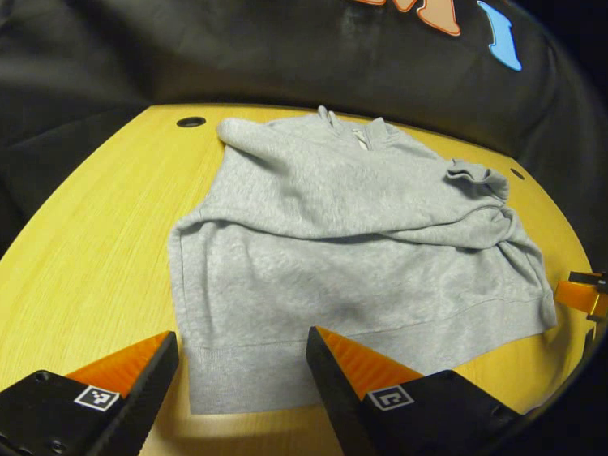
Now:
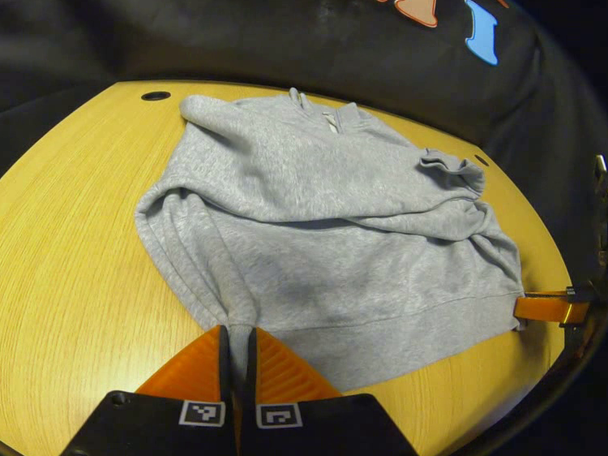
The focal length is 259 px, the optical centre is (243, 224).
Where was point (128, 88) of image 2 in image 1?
[163, 112]
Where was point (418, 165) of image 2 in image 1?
[445, 177]
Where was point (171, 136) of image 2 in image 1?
[212, 160]
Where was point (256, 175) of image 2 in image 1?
[295, 196]
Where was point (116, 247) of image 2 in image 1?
[165, 270]
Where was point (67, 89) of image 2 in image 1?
[103, 113]
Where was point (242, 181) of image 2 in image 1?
[282, 201]
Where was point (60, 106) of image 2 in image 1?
[97, 129]
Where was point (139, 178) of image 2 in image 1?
[184, 204]
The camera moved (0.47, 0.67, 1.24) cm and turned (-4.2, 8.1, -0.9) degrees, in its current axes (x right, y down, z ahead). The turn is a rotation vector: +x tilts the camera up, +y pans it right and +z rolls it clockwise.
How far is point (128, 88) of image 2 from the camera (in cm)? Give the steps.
In image 1: (163, 112)
Lens distortion: too large to triangulate
Estimated depth ≈ 41.4 cm
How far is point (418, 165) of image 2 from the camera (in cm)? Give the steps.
In image 1: (445, 177)
Lens distortion: too large to triangulate
Estimated depth ≈ 27.9 cm
